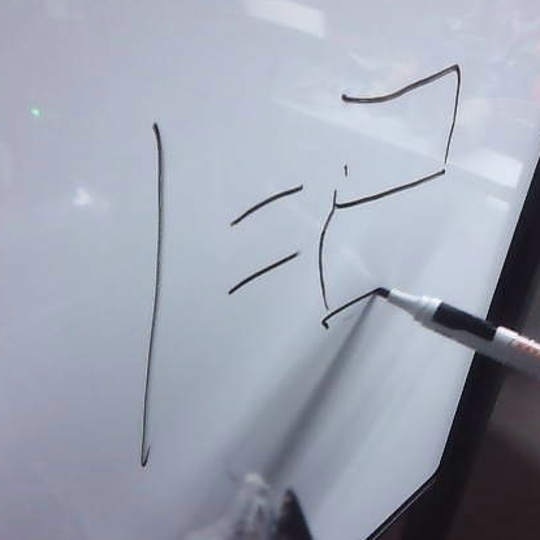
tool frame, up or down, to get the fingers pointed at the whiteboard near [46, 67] up
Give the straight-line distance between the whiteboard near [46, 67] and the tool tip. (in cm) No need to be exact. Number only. 10
